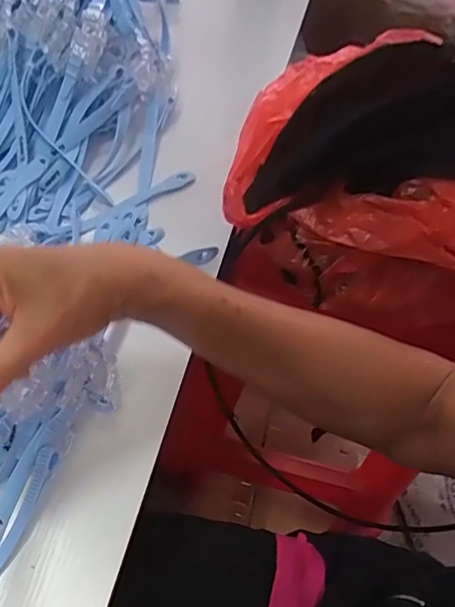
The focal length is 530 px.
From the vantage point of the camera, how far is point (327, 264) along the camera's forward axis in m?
0.465

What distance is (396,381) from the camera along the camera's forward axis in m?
0.383

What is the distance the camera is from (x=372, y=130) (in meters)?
0.458

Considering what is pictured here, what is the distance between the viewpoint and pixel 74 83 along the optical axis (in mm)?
556

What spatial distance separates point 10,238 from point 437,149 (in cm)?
34.2

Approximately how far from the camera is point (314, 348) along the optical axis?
0.373m

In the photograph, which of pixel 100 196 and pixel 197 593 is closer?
pixel 197 593

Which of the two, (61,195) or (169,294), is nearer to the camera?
(169,294)

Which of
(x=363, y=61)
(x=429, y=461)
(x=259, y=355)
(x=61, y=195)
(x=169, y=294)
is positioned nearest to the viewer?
(x=169, y=294)

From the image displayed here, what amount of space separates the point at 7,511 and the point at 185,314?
0.605ft

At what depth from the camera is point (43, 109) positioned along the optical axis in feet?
1.809

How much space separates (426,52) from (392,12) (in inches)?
43.97

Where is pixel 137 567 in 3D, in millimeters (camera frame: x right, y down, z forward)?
(-86, 256, 459)

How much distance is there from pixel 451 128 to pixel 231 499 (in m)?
0.590

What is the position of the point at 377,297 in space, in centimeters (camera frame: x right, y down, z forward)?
(11.8, 0.5, 47.8)

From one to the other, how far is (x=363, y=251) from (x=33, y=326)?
0.875 ft

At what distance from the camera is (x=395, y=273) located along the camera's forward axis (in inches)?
18.36

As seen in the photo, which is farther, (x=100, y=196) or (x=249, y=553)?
(x=100, y=196)

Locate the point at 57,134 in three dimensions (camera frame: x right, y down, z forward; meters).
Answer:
(-0.170, -0.153, 0.549)

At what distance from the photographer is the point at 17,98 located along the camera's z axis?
54.4 centimetres

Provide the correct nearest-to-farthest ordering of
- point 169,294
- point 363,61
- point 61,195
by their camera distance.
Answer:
1. point 169,294
2. point 363,61
3. point 61,195

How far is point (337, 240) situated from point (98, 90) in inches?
11.69

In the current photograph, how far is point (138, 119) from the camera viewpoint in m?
0.603
